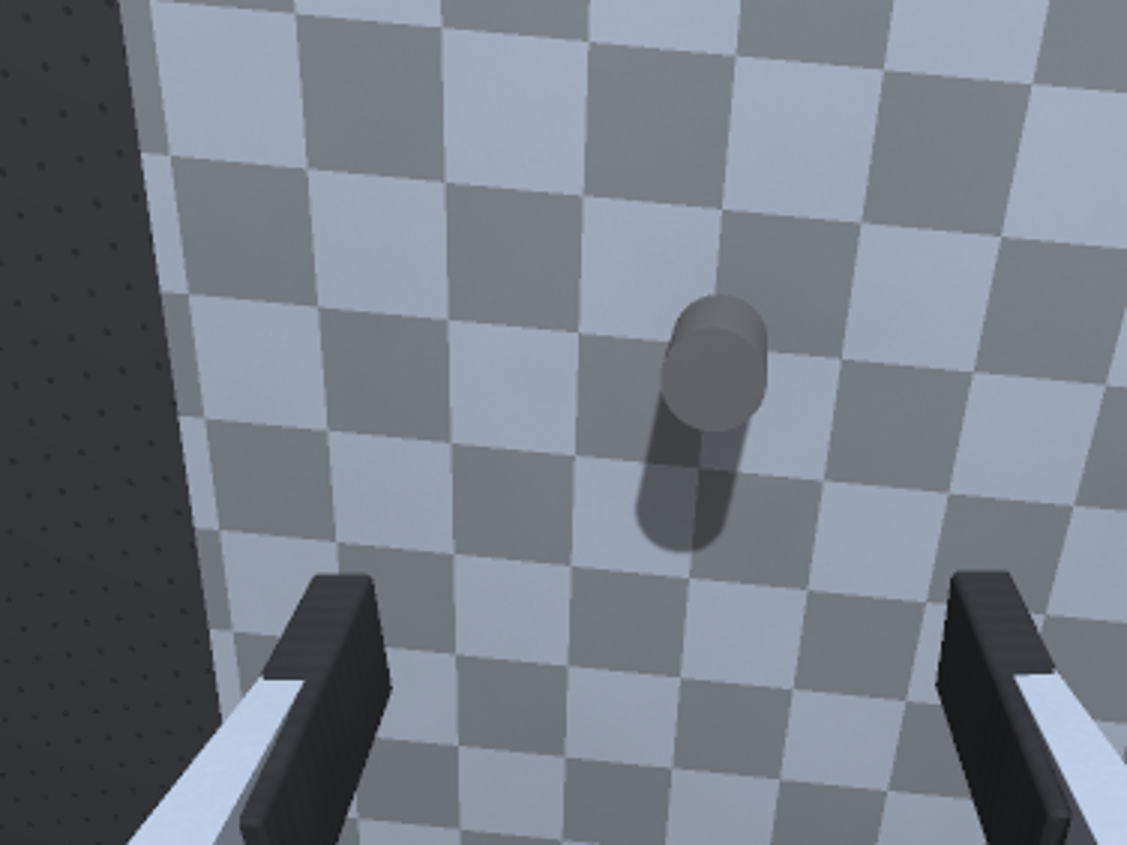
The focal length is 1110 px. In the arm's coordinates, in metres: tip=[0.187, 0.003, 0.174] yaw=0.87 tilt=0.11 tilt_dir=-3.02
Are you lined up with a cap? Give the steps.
Cap: pixel (714, 364)
Where the gripper would land: (703, 409)
Error right in the image ≈ 0.002 m
Error up in the image ≈ 0.008 m
Image right, in the arm's axes = (cos(yaw), sin(yaw)) = (cos(0.87), sin(0.87)) = (0.645, 0.764)
Image up, in the arm's axes = (-sin(yaw), cos(yaw)) = (-0.764, 0.645)
Move = error right × image right + error up × image up = 0.002 × (0.645, 0.764) + 0.008 × (-0.764, 0.645) = (-0.005, 0.007) m
New position = tip + move = (0.187, 0.003) + (-0.005, 0.007) = (0.182, 0.010) m
Distance to move = √((-0.005)² + 0.007²) = 0.009 m
Lined up (within 0.02 m)? 0.009 < 0.02, so yes
